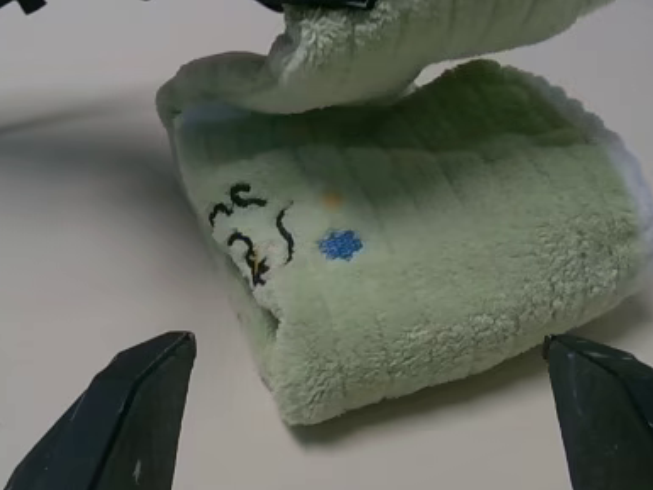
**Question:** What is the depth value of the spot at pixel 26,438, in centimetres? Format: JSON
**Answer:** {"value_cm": 16.6}

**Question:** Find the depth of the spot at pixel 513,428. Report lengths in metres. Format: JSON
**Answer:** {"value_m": 0.181}

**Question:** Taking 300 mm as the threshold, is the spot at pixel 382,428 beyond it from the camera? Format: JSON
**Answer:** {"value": false}

